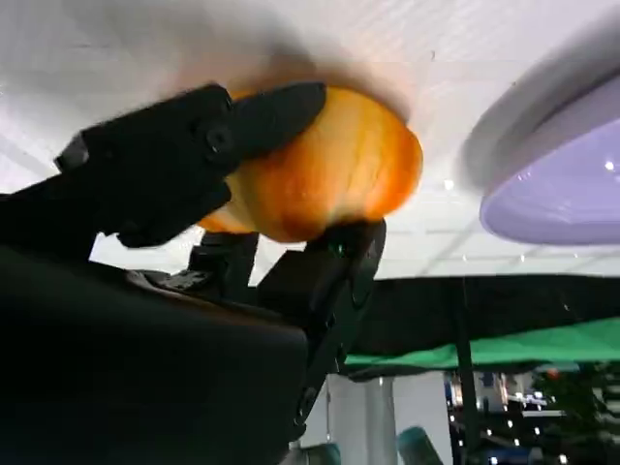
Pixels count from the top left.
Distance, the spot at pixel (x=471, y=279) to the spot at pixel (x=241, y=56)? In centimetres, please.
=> around 75.2 centimetres
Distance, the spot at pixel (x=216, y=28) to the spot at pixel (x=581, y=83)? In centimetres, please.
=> around 13.0 centimetres
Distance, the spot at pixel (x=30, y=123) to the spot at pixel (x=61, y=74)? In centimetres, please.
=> around 4.0 centimetres
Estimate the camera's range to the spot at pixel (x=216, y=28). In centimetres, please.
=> around 11.2 centimetres
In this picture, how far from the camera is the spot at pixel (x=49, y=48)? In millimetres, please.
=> around 117 millimetres
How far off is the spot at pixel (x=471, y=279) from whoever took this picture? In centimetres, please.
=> around 77.2 centimetres
